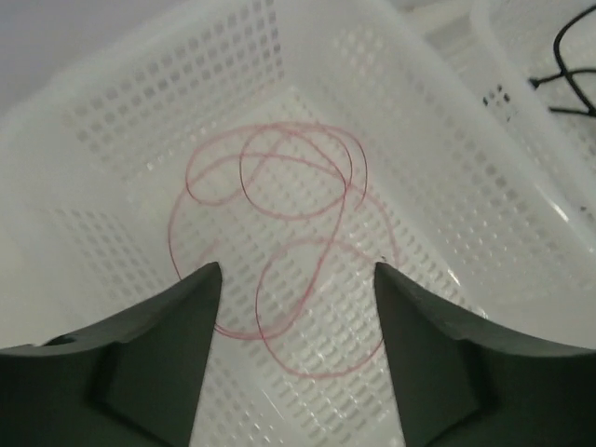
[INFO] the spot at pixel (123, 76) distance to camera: 22.6cm
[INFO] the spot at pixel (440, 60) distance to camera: 23.4cm
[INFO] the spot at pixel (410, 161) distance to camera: 29.1cm
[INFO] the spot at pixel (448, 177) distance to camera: 27.2cm
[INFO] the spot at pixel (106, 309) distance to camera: 20.8cm
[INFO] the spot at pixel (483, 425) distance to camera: 6.5cm
